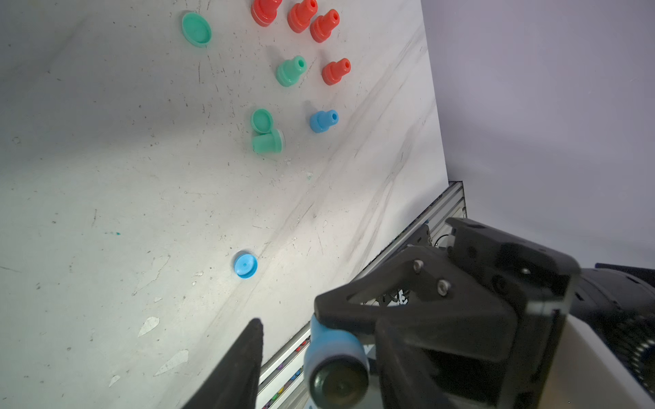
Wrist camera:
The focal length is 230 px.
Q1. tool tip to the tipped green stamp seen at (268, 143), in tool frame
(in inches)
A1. My fingers reach the tipped green stamp seen at (268, 143) once I move 2.4 inches left, 0.9 inches up and 8.0 inches forward.

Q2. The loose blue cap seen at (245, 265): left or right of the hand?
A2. To bring the tool in line with the loose blue cap seen at (245, 265), nudge it left.

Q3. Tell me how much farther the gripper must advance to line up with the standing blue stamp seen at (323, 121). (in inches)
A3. Counting only the direction the gripper points, the standing blue stamp seen at (323, 121) is ahead of the jaw tips by 10.1 inches.

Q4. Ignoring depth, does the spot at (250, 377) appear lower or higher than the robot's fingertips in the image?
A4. In the image, the spot at (250, 377) appears lower than the robot's fingertips.

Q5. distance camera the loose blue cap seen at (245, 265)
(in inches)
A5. The loose blue cap seen at (245, 265) appears at a camera distance of 10.6 inches.

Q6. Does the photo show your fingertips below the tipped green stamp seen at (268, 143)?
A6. Yes.

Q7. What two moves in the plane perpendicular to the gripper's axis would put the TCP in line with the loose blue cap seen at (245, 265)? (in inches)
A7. To center the loose blue cap seen at (245, 265) on the tool axis, the gripper moves 3.6 inches left and 3.8 inches down.

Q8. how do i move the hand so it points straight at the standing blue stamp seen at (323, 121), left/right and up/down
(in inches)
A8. Getting the TCP in line with the standing blue stamp seen at (323, 121) takes 0.1 inches right and 1.5 inches up.

